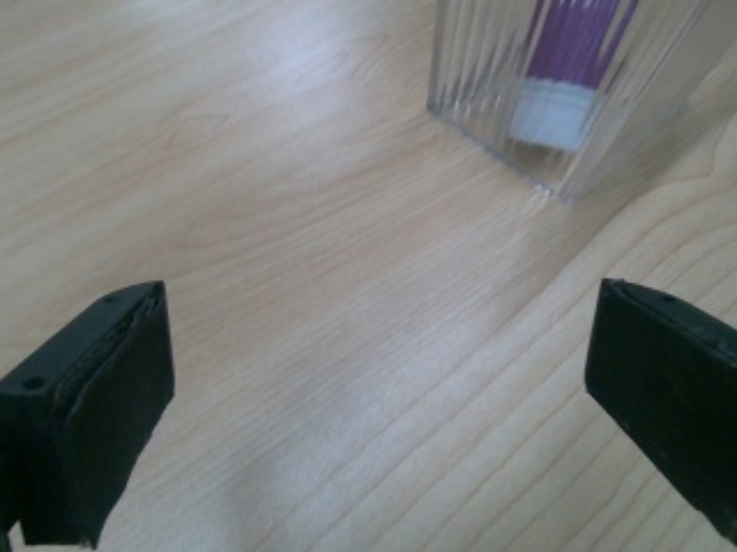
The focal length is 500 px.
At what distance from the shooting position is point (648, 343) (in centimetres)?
8.5

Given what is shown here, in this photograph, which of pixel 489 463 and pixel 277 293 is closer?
pixel 489 463

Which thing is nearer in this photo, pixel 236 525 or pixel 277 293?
pixel 236 525

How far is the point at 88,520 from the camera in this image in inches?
2.50

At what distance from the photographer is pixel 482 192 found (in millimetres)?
211

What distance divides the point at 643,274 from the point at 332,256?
0.116 m

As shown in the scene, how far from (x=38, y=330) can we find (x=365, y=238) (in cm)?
12.3

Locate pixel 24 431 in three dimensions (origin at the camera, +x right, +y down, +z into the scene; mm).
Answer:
(-42, 19, 57)

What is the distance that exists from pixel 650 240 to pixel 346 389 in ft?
0.435

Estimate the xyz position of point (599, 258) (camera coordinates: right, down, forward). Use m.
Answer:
(0.087, -0.006, 0.197)

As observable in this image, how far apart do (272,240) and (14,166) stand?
0.122 metres

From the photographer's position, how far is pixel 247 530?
13.9 cm

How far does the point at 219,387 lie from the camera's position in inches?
6.30

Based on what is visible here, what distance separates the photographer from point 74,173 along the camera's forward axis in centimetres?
20.4

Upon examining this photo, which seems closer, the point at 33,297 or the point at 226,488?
the point at 226,488

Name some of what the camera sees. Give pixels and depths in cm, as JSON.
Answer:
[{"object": "holder", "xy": [576, 104], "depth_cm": 17.7}]

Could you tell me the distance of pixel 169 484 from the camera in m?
0.143

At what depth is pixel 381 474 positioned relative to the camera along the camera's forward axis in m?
0.150
